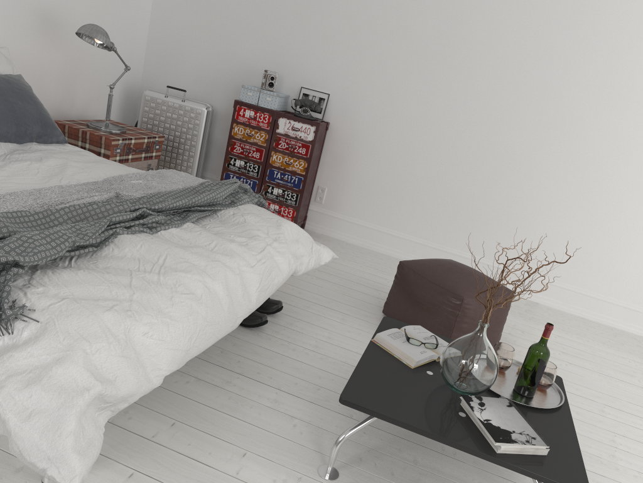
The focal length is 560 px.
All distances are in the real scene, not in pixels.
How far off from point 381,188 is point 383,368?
268cm

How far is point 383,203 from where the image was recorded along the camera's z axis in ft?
15.3

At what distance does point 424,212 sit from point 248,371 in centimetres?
254

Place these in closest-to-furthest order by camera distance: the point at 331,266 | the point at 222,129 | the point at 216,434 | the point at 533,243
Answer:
the point at 216,434 → the point at 331,266 → the point at 533,243 → the point at 222,129

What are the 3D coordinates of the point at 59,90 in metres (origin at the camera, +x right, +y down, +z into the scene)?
(-1.96, -1.12, 4.16)

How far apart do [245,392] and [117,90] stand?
136 inches

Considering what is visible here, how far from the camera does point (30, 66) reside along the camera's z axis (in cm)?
384

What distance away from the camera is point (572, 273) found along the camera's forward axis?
4329mm

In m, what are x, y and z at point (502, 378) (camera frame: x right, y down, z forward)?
(0.74, 0.56, 2.28)

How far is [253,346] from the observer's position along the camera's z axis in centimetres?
269

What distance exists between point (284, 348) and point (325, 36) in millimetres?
2806

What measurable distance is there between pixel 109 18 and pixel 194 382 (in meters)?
3.39

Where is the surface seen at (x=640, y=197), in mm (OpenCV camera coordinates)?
(2338, -320, 4077)

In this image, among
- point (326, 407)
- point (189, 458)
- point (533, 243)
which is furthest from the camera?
point (533, 243)

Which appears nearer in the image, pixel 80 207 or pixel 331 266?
pixel 80 207

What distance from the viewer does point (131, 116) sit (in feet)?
16.7

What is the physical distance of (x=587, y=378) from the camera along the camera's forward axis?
327cm

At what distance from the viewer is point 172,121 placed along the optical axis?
15.5ft

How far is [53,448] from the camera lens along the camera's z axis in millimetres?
1271

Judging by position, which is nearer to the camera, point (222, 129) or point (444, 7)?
point (444, 7)

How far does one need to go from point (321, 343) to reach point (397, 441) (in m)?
0.77

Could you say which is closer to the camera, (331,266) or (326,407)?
(326,407)

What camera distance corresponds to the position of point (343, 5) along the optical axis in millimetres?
4403
